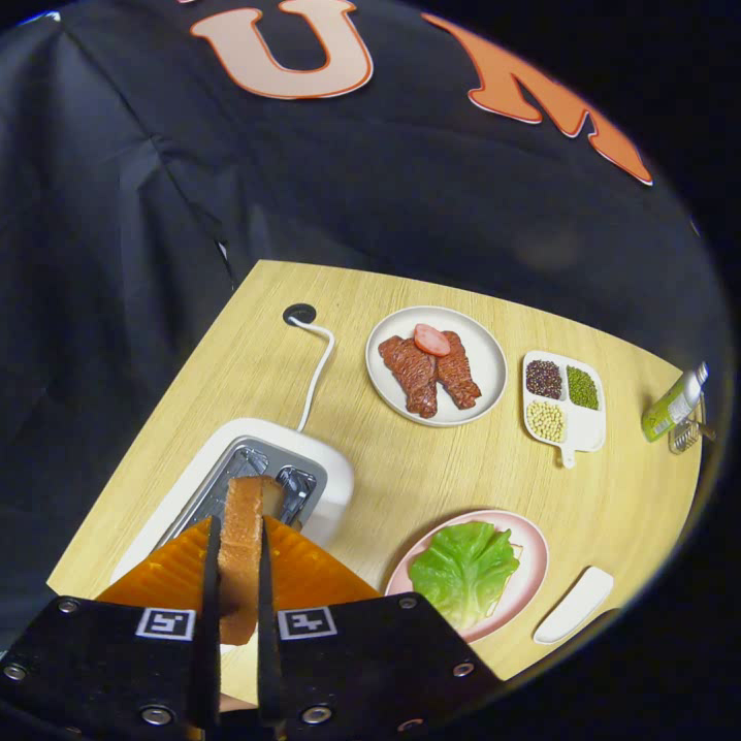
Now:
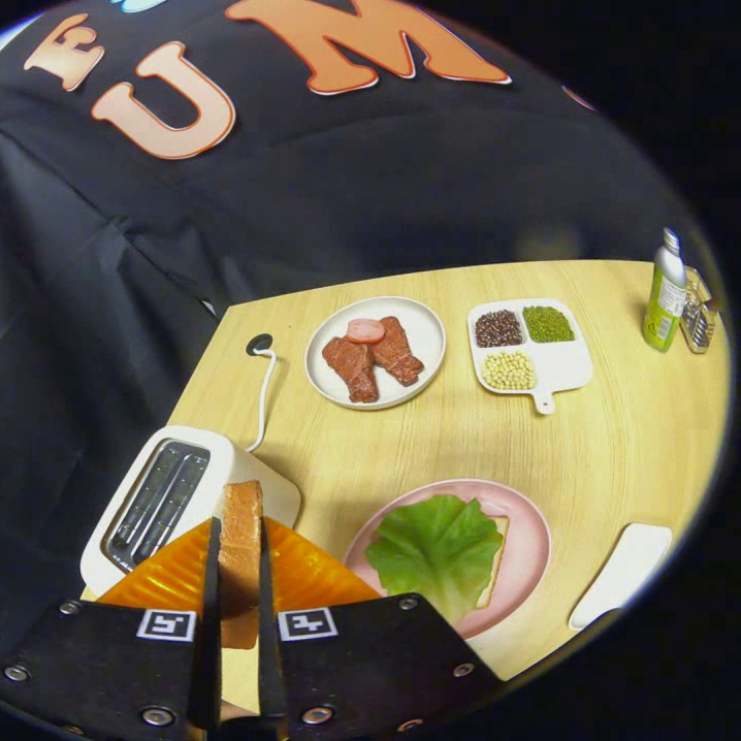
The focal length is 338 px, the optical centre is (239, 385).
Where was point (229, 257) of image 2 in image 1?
[260, 206]
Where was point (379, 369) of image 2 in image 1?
[439, 385]
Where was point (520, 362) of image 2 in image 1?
[556, 416]
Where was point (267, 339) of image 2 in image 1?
[308, 310]
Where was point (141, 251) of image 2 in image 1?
[173, 176]
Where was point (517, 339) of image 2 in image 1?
[558, 393]
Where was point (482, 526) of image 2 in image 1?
[505, 553]
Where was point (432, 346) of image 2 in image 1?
[491, 377]
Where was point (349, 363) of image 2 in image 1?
[413, 371]
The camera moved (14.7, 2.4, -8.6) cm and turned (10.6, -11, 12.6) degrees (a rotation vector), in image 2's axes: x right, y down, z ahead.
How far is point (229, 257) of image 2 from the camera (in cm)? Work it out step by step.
Same point in image 1: (260, 206)
Lens distortion: too large to triangulate
Depth: about 89.3 cm
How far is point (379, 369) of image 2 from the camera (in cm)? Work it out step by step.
Same point in image 1: (439, 385)
Lens distortion: too large to triangulate
Depth: about 42.2 cm
